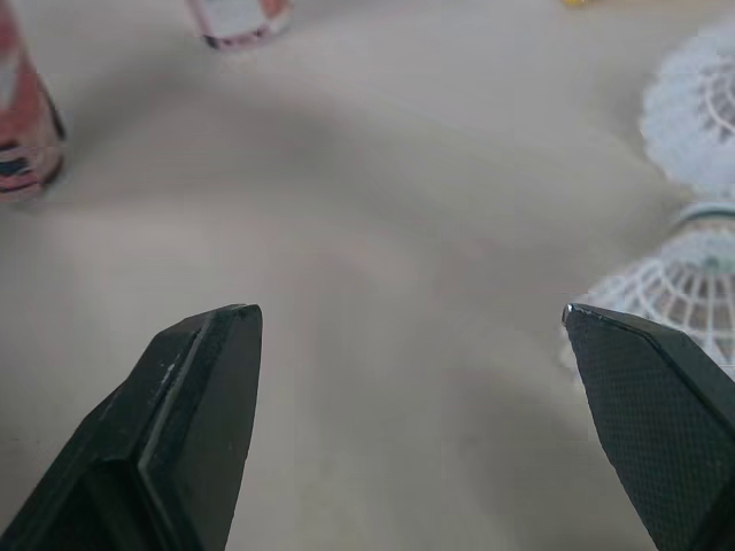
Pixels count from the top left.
The actual distance between the spot at pixel (697, 442) and the spot at pixel (678, 312) is close to 4.3 in.
The 3D distance between the spot at pixel (201, 364) and the spot at pixel (442, 434) comes to 3.4 in.
Between the spot at pixel (589, 310) and the spot at pixel (442, 434), the lens is nearest to the spot at pixel (589, 310).
Depth-wise, the spot at pixel (678, 312) exceeds the spot at pixel (331, 475) by 1.2 in.
The spot at pixel (651, 402) is at a depth of 2.8 in.
The spot at pixel (201, 364) lies at roughly 2.6 in from the camera.
